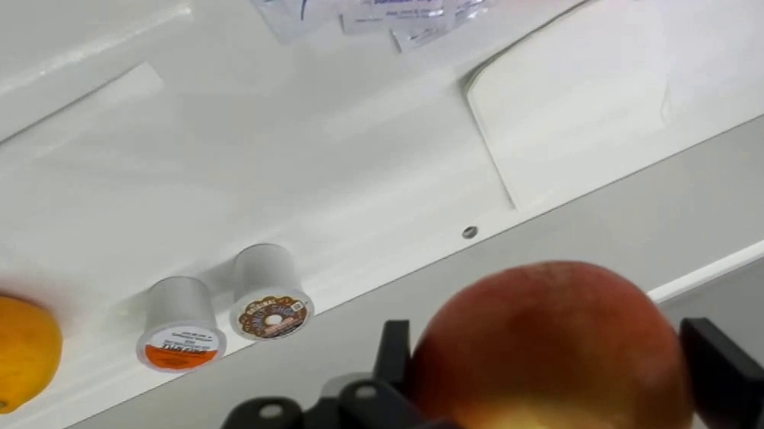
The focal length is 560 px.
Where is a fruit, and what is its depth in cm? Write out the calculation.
Location: (7, 339)
Edge pixels: (7, 298), (7, 412)
Apparent span = 412 - 298 = 114 px
Real span ~ 6.2 cm
Distance = focal length * real span / apparent span = 560 * 6.2 / 114 = 30.5 cm
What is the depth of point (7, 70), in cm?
23.9
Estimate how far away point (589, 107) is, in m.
0.367
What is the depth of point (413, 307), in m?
0.419
